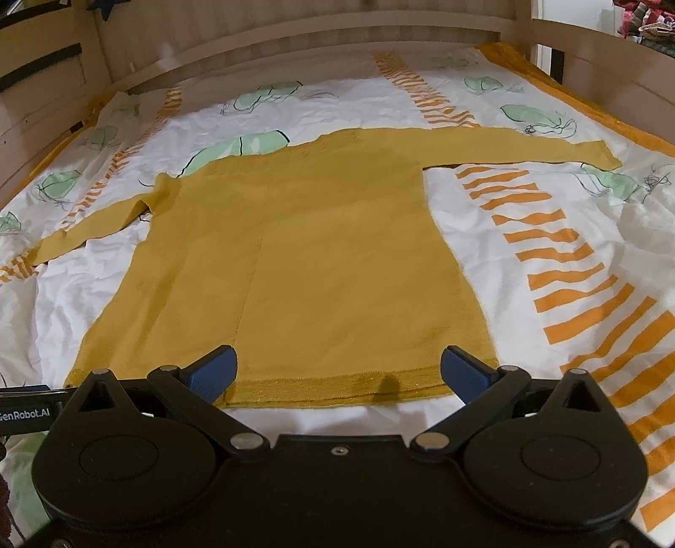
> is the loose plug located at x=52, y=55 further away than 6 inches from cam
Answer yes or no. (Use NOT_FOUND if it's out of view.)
NOT_FOUND
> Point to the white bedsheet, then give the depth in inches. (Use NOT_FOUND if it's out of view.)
x=527, y=198, 12.1 inches
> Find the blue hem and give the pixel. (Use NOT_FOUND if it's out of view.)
NOT_FOUND
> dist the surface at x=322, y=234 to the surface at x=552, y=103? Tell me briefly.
Close to 25.0 inches.
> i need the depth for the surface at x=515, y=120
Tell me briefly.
Roughly 18.6 inches from the viewpoint.
